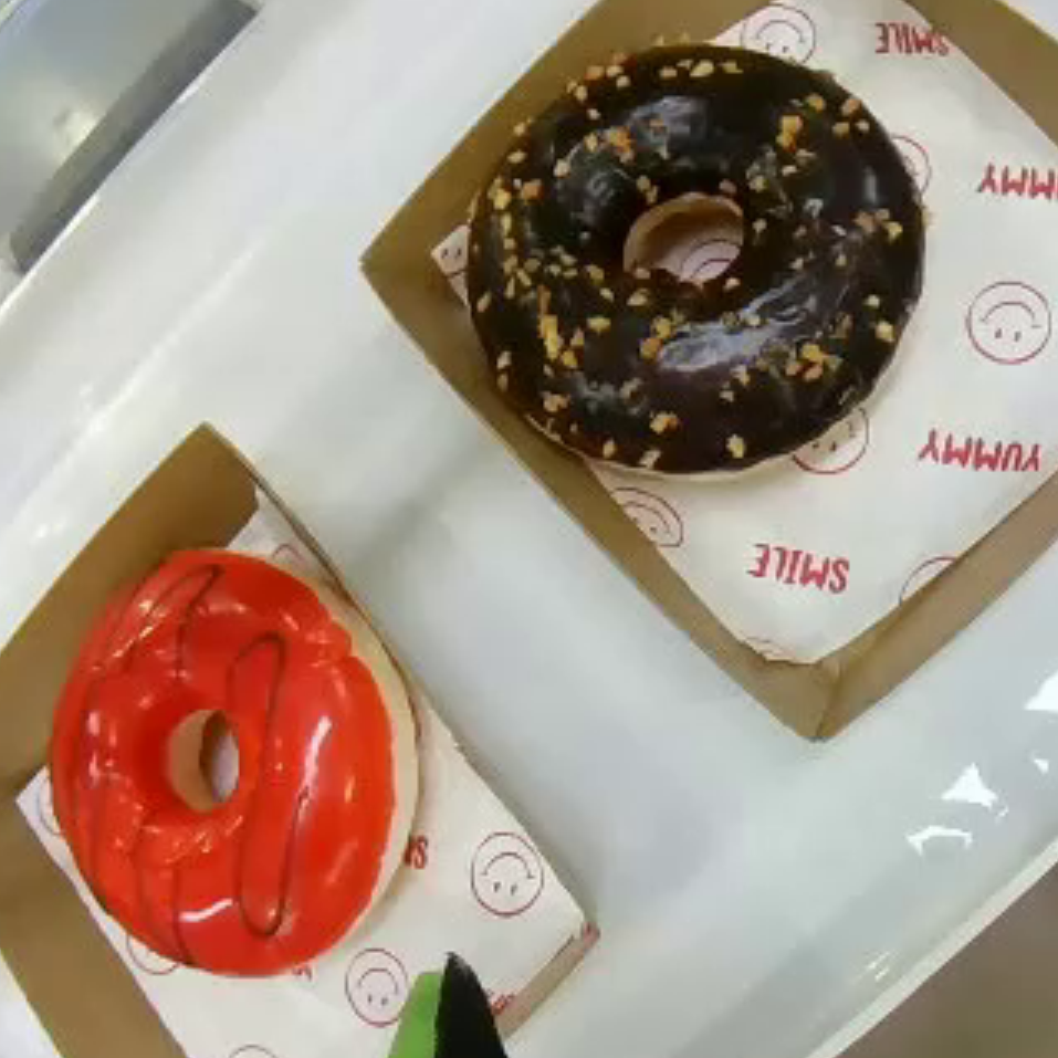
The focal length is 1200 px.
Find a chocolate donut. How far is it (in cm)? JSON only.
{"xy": [635, 366], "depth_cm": 21.7}
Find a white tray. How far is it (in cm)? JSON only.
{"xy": [781, 887], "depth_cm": 23.6}
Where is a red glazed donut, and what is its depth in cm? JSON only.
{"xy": [243, 887], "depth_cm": 22.8}
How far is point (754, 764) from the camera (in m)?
0.241
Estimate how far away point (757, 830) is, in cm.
23.9
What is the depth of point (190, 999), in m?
0.264
